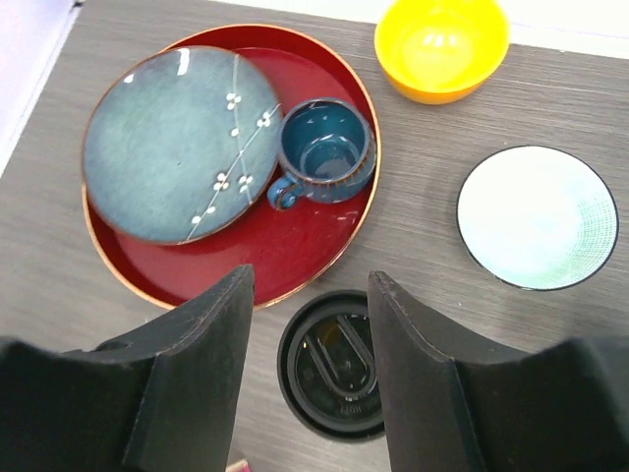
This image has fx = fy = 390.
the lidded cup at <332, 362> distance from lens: 22cm
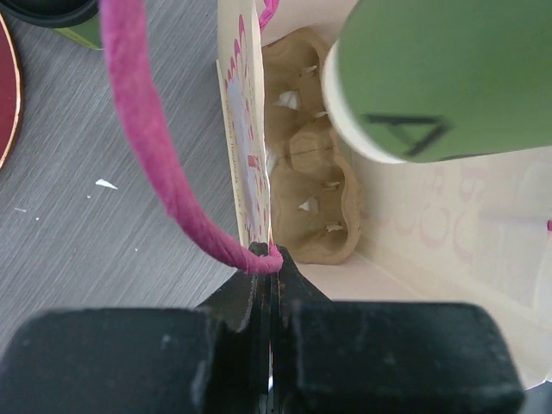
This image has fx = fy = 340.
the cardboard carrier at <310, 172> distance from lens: 33cm
